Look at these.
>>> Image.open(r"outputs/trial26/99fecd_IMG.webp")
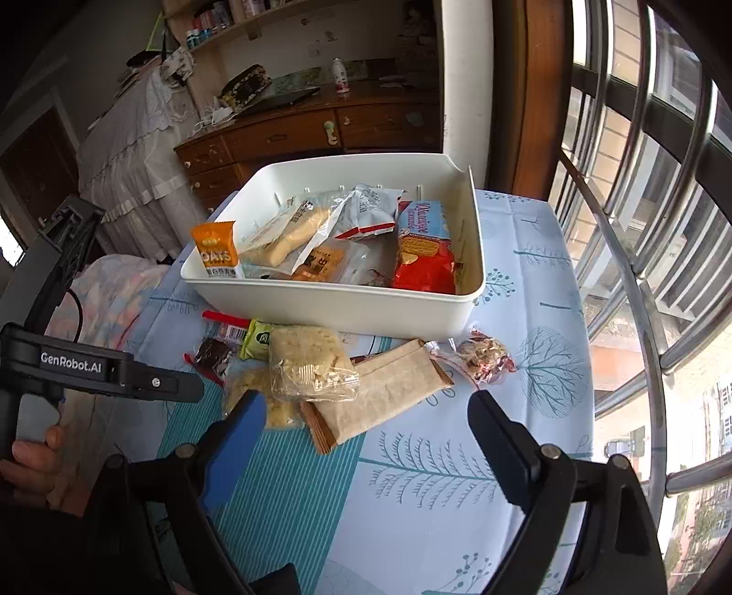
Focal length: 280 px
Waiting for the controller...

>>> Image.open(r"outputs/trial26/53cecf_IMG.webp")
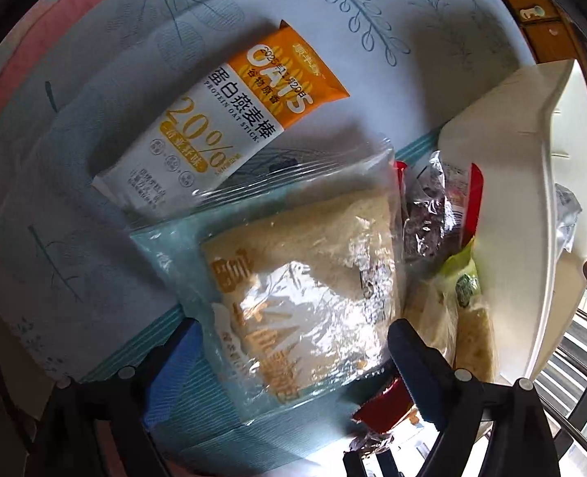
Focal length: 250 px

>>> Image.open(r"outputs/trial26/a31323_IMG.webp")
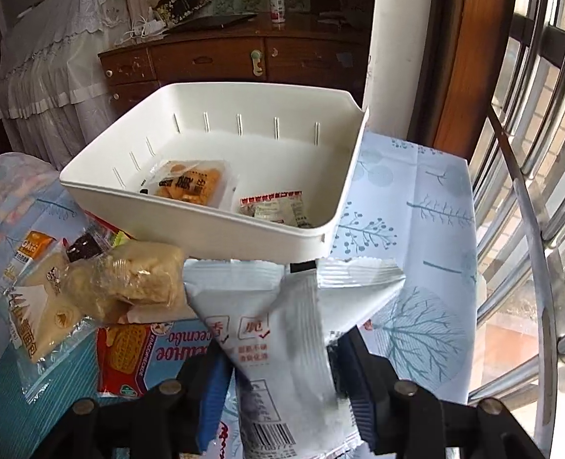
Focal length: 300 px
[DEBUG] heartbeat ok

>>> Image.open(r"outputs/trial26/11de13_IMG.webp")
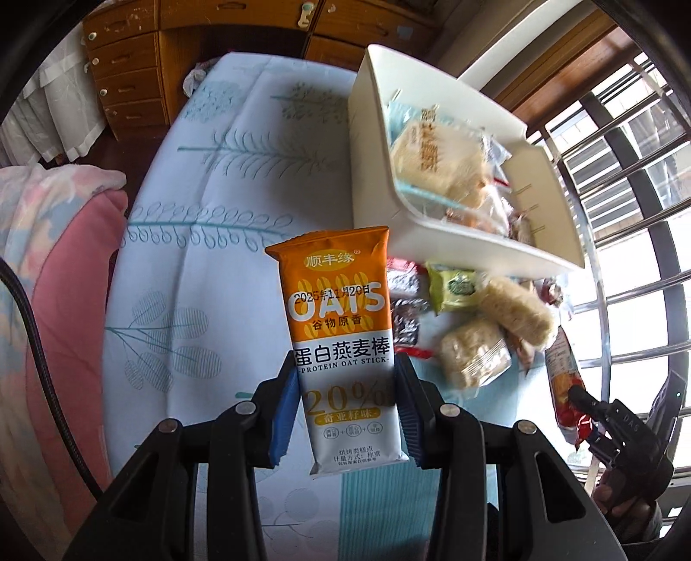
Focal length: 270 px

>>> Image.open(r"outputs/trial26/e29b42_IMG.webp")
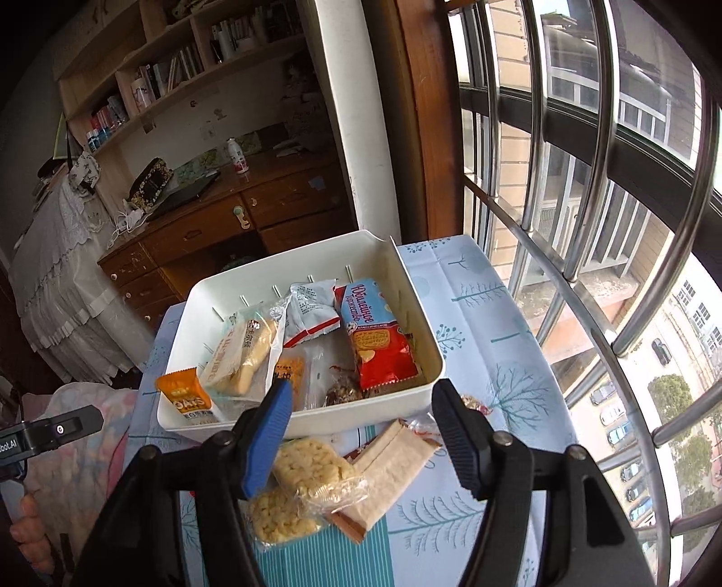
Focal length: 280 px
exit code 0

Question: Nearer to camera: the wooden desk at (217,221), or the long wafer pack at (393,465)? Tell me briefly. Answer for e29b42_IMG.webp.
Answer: the long wafer pack

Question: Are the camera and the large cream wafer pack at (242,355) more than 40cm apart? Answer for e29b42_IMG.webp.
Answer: Nope

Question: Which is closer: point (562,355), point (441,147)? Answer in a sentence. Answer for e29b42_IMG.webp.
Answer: That's point (441,147).

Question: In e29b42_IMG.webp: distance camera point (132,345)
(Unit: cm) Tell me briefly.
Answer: 107.9cm or so.

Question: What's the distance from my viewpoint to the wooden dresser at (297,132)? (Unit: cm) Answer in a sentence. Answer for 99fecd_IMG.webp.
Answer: It's 79.5cm away.

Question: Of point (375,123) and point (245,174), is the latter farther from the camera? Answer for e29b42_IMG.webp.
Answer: Yep

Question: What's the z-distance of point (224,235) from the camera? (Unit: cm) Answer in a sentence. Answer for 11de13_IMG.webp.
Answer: It's roughly 19.3cm from the lens.

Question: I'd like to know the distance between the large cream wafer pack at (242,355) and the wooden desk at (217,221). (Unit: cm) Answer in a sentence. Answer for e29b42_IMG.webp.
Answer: It's about 73.7cm.

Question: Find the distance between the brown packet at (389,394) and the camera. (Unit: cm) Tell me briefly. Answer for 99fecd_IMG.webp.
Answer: About 22.7cm from the camera.

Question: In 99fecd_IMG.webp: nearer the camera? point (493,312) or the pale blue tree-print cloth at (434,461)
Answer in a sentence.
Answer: The pale blue tree-print cloth at (434,461) is nearer.

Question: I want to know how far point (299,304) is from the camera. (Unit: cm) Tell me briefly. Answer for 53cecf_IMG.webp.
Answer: 12.1cm, roughly.

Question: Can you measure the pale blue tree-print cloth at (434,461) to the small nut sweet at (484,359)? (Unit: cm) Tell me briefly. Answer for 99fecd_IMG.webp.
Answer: About 9.8cm apart.

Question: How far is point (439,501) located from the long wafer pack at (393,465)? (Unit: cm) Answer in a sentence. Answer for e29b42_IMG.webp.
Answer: They're about 6.3cm apart.

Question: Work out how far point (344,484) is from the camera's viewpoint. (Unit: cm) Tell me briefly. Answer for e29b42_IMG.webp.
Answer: About 18.7cm.

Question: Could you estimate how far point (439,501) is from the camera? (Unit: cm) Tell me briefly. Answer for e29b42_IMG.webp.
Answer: Looks like 21.6cm.

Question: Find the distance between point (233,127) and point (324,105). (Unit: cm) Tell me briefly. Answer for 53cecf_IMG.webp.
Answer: 5.5cm

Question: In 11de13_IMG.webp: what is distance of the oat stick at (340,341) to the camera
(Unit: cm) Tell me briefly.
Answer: Around 10.3cm.

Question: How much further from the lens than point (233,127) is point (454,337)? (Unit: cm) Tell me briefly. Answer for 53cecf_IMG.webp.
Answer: Roughly 3.5cm.

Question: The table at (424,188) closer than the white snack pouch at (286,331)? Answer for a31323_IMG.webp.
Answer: Nope

